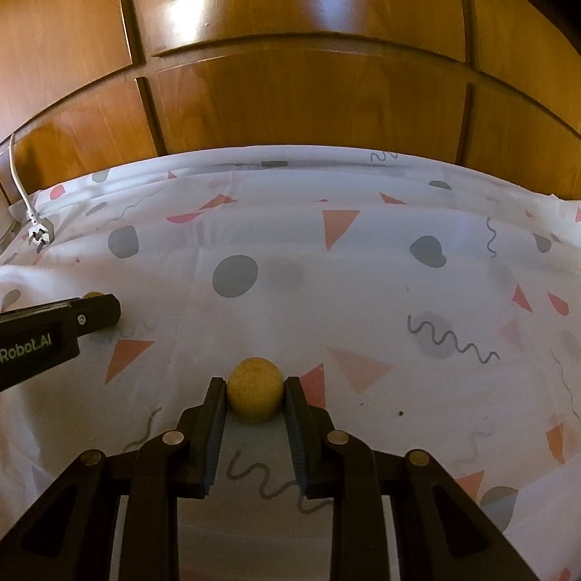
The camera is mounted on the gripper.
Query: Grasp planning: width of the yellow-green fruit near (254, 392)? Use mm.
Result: 24 mm
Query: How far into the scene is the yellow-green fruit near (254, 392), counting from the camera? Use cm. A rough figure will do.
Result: 11 cm
